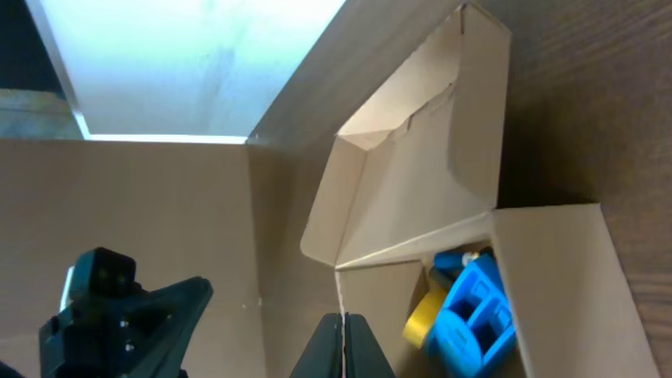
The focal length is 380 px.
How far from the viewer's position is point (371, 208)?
337mm

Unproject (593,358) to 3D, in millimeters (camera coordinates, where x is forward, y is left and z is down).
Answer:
(192, -132, 87)

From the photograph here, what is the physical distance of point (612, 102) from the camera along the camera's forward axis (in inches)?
9.10

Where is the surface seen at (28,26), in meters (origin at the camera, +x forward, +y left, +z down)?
(0.653, 0.518, -0.274)

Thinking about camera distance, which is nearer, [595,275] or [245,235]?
[595,275]

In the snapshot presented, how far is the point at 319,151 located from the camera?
62.4 centimetres

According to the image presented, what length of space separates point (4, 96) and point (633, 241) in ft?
3.836

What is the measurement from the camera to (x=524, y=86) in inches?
11.24

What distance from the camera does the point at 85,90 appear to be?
0.706 meters

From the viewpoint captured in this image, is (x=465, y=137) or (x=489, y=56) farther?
(x=489, y=56)

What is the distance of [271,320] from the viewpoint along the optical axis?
2.896 feet

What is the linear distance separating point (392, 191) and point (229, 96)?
57.1 centimetres

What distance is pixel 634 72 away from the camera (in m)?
0.220

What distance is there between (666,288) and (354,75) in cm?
40.4

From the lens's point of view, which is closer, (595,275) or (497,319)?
(595,275)

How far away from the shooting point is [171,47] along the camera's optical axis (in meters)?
0.607

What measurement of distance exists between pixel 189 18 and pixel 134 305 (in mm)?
421

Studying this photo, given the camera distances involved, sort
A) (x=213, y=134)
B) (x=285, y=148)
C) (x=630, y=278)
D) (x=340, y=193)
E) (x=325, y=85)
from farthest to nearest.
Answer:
(x=213, y=134) → (x=285, y=148) → (x=325, y=85) → (x=340, y=193) → (x=630, y=278)

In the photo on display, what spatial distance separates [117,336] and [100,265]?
7.6 centimetres

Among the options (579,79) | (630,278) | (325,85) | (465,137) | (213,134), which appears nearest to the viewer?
(465,137)

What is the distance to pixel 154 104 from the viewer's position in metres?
0.787

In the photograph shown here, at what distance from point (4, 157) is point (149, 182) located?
0.285 meters

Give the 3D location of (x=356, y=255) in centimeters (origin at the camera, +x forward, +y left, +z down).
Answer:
(32.3, -1.7, 5.6)
